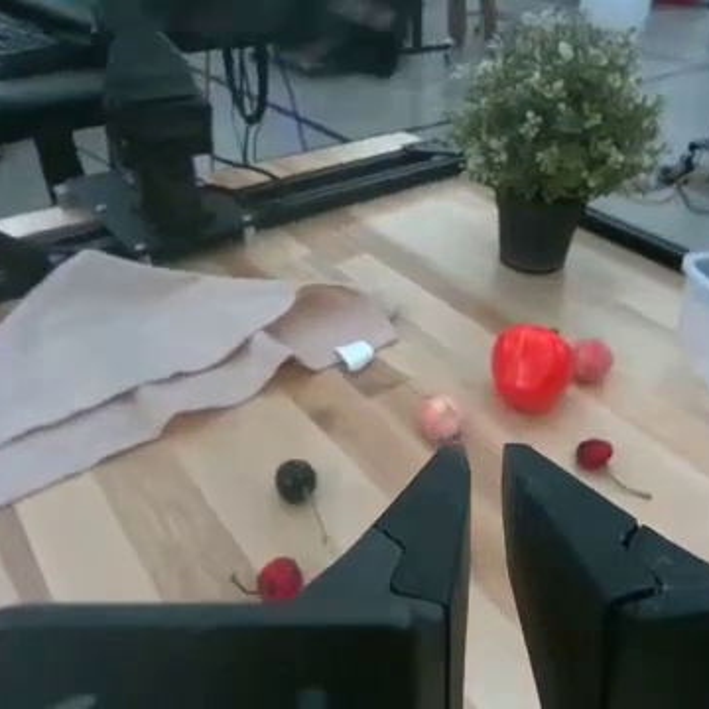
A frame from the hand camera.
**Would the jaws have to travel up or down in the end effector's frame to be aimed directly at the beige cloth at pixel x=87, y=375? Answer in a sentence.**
In the gripper's own frame, pointing straight at the beige cloth at pixel x=87, y=375 requires the gripper to move down.

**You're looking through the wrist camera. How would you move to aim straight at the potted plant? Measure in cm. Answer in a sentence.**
For a straight-on approach to the potted plant, shift the end effector 9.1 centimetres to the right and 6.3 centimetres up.

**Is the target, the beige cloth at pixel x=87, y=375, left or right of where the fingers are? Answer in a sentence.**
Relative to the end effector, the beige cloth falls on the left.

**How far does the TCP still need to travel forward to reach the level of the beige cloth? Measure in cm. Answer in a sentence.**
The approach depth from the fingertips to the beige cloth is about 32.5 centimetres.

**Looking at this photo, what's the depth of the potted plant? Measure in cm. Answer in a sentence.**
The distance from the camera to the potted plant is 48.3 centimetres.

